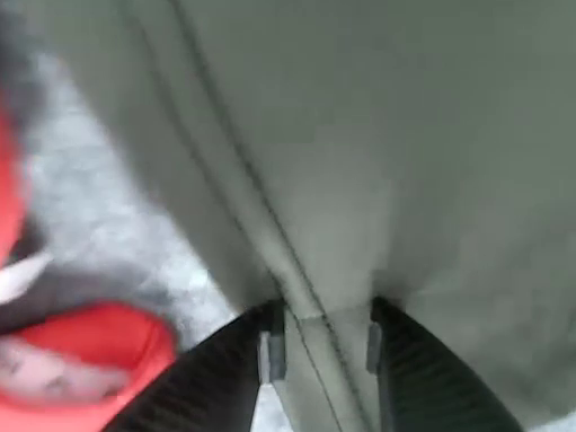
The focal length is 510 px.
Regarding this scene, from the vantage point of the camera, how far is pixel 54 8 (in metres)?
0.090

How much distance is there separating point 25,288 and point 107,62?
5.4cm

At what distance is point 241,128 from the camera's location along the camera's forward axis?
0.340ft

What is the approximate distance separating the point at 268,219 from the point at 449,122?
4.4 cm

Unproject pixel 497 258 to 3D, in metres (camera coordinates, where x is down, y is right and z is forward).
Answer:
(0.011, 0.053, 0.125)

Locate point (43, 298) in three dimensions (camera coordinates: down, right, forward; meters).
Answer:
(0.020, -0.060, 0.127)

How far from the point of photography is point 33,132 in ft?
0.337

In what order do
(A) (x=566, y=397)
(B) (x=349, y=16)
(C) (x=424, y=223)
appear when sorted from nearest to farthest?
(B) (x=349, y=16)
(C) (x=424, y=223)
(A) (x=566, y=397)

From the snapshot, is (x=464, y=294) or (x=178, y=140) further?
(x=464, y=294)

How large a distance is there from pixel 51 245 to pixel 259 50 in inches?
2.56

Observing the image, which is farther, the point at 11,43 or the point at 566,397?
the point at 566,397

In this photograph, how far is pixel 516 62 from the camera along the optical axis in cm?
10.0

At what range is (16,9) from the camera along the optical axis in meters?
0.091

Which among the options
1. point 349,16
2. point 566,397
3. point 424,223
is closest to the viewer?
point 349,16

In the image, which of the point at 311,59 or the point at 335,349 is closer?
the point at 311,59

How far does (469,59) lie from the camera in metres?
0.099

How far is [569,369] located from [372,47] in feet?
0.394

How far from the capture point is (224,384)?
9.9cm

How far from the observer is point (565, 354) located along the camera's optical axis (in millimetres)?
149

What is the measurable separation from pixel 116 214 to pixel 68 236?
0.49 inches

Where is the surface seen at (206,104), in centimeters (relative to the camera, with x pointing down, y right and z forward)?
(-2.2, -1.6, 10.1)

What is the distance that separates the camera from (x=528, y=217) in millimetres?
123
